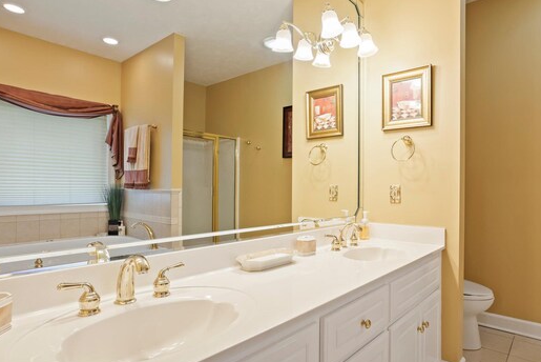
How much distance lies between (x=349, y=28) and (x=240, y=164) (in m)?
1.11

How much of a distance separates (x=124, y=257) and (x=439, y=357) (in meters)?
1.79

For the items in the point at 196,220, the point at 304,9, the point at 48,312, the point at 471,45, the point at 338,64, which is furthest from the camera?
the point at 471,45

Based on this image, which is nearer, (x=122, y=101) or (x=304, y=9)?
(x=122, y=101)

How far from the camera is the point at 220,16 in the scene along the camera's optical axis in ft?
4.39

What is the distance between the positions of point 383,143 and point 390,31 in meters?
0.74

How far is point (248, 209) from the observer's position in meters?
1.48

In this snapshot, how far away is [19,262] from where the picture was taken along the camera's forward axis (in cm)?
90

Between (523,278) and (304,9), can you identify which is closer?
(304,9)

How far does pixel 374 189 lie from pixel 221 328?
1.52 meters

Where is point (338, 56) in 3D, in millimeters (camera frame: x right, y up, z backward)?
(445, 802, -2006)

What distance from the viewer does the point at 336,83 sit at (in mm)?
2011

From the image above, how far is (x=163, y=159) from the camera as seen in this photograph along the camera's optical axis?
119cm

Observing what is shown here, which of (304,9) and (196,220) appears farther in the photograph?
(304,9)

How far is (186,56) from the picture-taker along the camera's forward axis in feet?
4.12

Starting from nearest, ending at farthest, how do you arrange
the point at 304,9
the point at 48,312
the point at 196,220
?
the point at 48,312
the point at 196,220
the point at 304,9

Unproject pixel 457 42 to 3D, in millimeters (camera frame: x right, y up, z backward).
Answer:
(1087, 801, -1748)

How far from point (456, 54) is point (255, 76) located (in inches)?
46.9

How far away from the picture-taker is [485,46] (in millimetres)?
2514

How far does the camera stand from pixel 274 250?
140 centimetres

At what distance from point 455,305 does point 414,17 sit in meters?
1.78

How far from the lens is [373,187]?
2.08 metres

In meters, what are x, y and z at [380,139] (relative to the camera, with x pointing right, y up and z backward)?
(0.75, 0.28, -2.06)
